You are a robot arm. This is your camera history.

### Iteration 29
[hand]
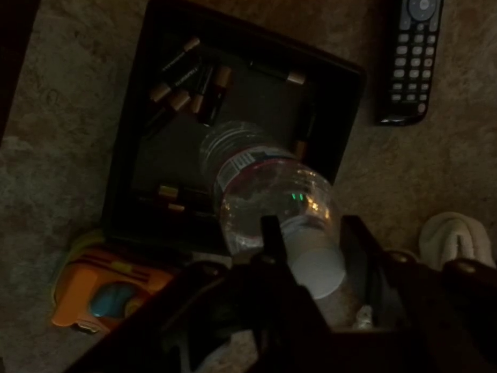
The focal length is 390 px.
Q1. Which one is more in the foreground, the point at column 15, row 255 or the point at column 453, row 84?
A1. The point at column 15, row 255.


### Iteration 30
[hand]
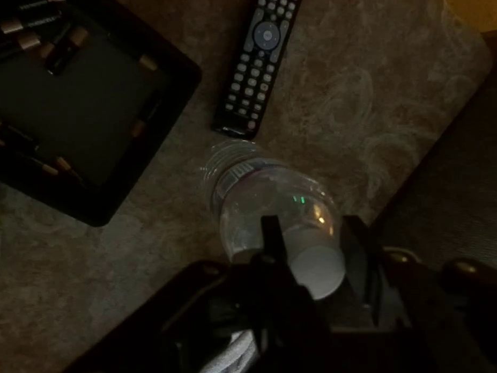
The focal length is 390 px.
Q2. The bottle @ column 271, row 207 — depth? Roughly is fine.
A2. Roughly 7 inches.

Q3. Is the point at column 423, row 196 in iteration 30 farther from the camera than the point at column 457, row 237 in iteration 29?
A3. Yep.

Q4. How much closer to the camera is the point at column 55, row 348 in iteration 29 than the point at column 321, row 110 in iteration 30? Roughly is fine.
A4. 4 inches.

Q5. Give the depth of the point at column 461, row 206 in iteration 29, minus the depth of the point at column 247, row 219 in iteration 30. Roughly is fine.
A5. 9 inches.

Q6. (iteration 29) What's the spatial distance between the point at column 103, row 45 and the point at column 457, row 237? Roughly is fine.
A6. Roughly 14 inches.

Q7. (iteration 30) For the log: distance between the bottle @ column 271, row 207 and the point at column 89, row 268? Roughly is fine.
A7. Roughly 11 inches.

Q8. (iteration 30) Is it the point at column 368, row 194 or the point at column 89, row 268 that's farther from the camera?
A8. The point at column 368, row 194.

